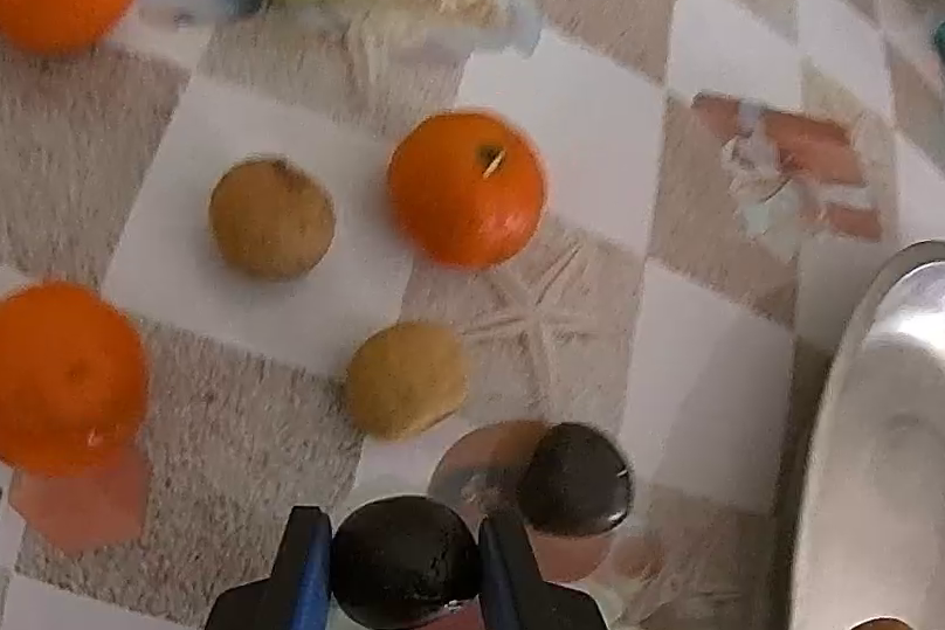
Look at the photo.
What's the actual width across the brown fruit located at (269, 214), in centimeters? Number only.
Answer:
2.6
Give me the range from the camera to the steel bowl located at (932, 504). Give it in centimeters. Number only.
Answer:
23.3
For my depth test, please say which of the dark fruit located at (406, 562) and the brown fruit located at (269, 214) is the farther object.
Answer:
brown fruit
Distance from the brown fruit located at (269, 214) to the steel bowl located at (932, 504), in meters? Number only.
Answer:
0.281
